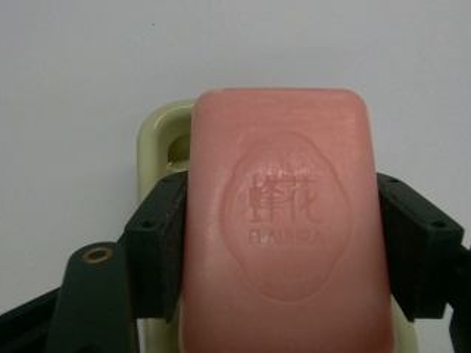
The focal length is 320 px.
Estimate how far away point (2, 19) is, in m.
0.203
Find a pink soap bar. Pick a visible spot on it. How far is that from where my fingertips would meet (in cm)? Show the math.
Where the fingertips would meet: at (270, 197), depth ~ 11.4 cm
Pink soap bar: at (287, 291), depth ~ 7.3 cm
Ahead = object depth - fingertip depth = 7.3 - 11.4 = -4.1 cm
Right of the fingertips ~ 0.1 cm
Down from the fingertips ~ 1.9 cm
Total distance = sqrt(ahead**2 + right**2 + down**2) = sqrt((-4.1)**2 + 0.1**2 + 1.9**2) = 4.5 cm
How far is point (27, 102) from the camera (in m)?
0.176
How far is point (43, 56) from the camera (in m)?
0.191
